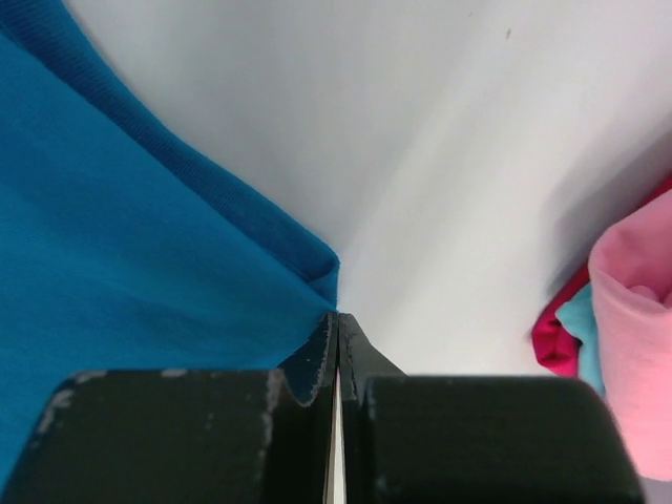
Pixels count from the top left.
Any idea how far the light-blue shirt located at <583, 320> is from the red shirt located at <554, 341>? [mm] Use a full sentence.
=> From the light-blue shirt located at <583, 320> to the red shirt located at <554, 341> it is 30 millimeters.
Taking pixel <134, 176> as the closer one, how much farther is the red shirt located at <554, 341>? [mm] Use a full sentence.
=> From the camera, the red shirt located at <554, 341> is more distant than pixel <134, 176> by 98 millimeters.
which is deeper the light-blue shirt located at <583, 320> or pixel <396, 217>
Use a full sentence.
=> Of the pair the light-blue shirt located at <583, 320> and pixel <396, 217>, the one farther out is the light-blue shirt located at <583, 320>.
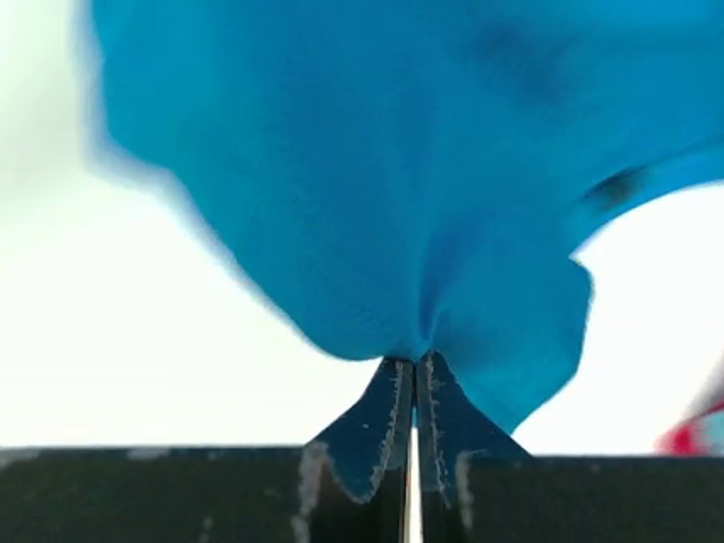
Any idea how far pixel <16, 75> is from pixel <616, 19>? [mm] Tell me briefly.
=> From pixel <16, 75> to pixel <616, 19> it is 235 millimeters.
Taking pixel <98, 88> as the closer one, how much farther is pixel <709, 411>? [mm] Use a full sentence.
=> From the camera, pixel <709, 411> is more distant than pixel <98, 88> by 165 millimeters.
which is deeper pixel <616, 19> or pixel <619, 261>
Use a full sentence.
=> Of the pair pixel <616, 19> and pixel <619, 261>, the one farther out is pixel <619, 261>.
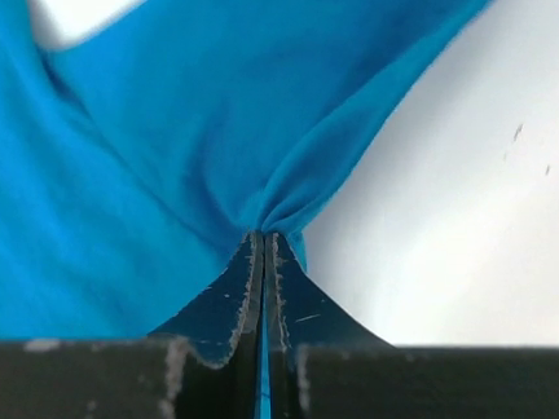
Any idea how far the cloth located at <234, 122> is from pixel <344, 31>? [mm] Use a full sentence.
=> From the cloth located at <234, 122> to pixel <344, 31> it is 56 millimeters.
